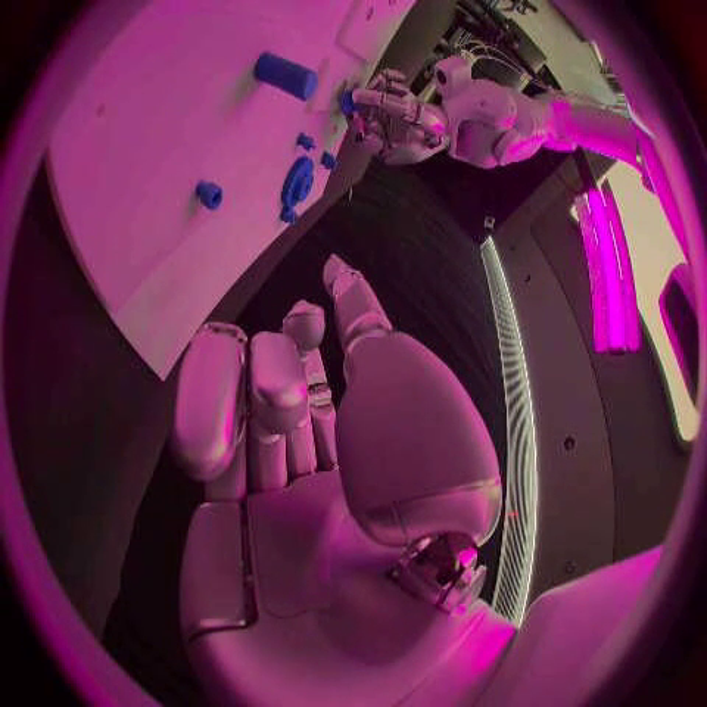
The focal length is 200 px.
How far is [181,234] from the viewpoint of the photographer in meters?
0.104

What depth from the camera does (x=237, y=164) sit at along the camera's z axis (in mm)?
117

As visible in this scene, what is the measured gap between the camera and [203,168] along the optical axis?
0.288ft

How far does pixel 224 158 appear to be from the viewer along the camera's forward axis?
100 millimetres

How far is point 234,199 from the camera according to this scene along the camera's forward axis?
0.473 ft

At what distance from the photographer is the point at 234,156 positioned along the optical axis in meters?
0.108
